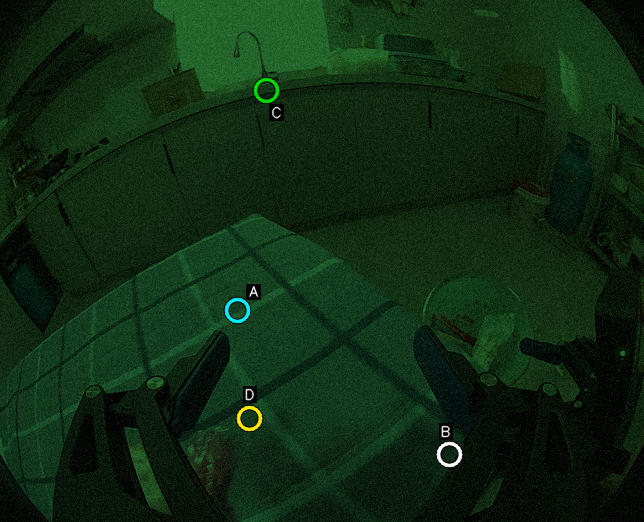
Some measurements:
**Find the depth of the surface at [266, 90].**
roughly 32.2 inches

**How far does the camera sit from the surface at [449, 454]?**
roughly 5.3 inches

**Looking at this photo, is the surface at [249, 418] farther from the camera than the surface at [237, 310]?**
no

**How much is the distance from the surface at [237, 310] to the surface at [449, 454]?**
roughly 10.8 inches

